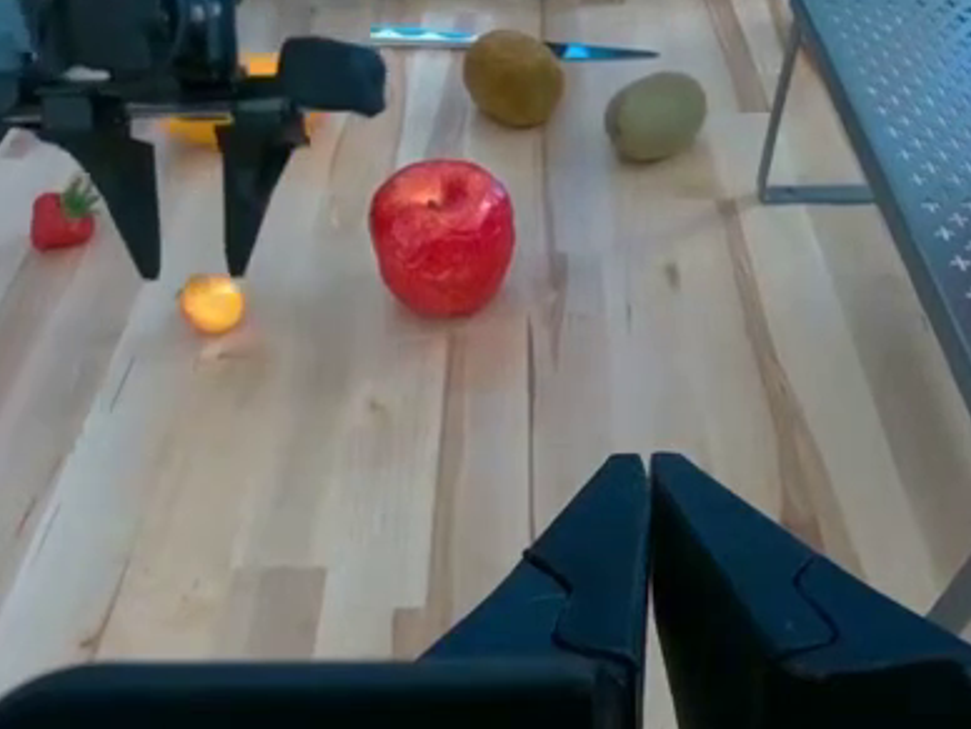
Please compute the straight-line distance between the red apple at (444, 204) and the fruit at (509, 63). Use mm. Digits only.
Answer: 177
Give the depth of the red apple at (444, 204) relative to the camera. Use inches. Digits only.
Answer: 16.0
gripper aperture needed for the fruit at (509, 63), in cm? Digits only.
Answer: 7.0
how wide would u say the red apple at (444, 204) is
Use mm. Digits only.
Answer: 70
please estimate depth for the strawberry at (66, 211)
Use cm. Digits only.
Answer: 47.7
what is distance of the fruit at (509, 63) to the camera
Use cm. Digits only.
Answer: 53.8
